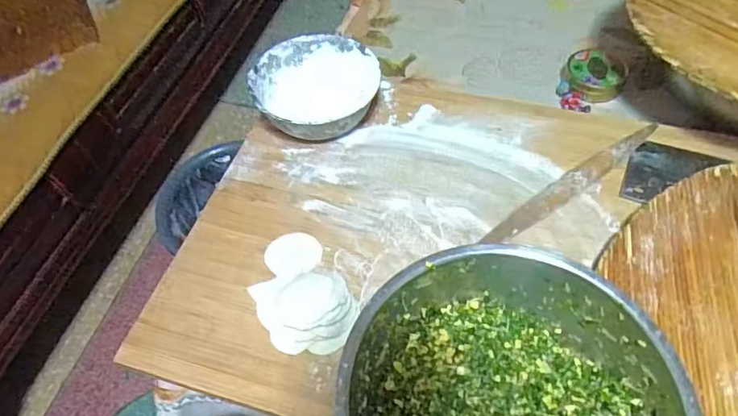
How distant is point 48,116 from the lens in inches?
34.84

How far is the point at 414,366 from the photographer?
436 millimetres

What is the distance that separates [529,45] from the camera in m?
0.76

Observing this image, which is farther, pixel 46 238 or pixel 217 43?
pixel 217 43

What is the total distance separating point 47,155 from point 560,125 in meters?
0.83

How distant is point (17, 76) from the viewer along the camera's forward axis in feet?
3.13

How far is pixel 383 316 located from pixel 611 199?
1.027 ft

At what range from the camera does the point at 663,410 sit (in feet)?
1.22

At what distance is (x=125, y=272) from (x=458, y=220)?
0.85 metres

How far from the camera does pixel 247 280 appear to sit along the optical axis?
530mm

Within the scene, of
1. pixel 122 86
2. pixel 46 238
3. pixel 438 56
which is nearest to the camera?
pixel 438 56

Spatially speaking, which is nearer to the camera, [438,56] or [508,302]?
[508,302]

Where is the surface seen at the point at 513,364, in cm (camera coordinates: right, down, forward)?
(12.0, 13.0, 42.2)

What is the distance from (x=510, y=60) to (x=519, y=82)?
48 millimetres

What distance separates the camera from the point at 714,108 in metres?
0.63

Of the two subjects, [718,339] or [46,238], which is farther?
[46,238]

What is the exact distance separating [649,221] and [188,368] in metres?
0.48

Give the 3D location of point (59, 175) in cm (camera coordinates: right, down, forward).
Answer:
(-55.1, -5.8, 90.2)

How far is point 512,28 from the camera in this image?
0.78m

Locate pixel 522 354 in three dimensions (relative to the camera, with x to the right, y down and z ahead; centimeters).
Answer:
(13.1, 12.5, 43.2)

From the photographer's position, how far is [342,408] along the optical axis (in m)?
0.36

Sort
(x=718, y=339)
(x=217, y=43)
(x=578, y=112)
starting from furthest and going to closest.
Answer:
(x=217, y=43), (x=578, y=112), (x=718, y=339)

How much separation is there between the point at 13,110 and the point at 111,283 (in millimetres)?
401
